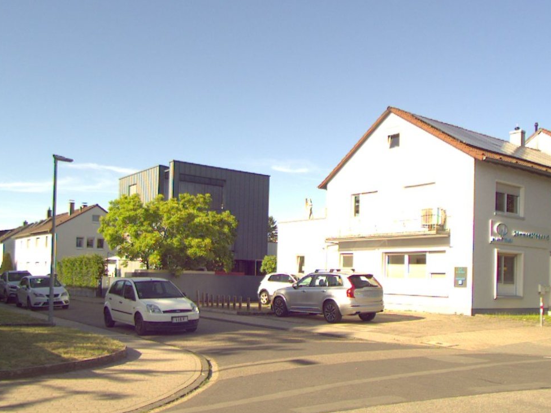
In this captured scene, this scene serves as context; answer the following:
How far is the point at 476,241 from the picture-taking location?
23.0m

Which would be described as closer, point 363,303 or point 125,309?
point 125,309

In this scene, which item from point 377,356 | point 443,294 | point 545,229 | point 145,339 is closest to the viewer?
point 377,356

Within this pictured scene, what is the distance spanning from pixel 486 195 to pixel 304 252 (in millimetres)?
10203

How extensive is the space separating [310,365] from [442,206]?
52.0 ft

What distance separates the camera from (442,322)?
1821 cm

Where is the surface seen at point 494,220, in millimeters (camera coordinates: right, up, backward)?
(8985, -601, -23646)

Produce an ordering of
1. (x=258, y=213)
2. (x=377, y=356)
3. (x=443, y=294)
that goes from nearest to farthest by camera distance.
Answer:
(x=377, y=356), (x=443, y=294), (x=258, y=213)

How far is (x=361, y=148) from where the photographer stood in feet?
91.0

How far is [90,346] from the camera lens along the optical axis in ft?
29.6

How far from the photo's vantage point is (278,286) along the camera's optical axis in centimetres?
2171

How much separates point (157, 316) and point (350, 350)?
17.2ft

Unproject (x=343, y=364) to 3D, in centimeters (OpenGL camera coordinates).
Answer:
(116, -262, -953)

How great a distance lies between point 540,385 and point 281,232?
2427 cm

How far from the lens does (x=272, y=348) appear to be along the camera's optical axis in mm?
11295

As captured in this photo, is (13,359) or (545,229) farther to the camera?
(545,229)

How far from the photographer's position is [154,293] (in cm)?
1487

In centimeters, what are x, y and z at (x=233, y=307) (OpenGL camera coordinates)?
(-177, -403, -2272)

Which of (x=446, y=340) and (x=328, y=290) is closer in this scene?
(x=446, y=340)

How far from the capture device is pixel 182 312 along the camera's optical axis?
1435 cm

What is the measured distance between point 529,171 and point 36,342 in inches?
898

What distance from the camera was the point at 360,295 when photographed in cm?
1917

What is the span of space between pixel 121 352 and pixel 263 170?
35.9m
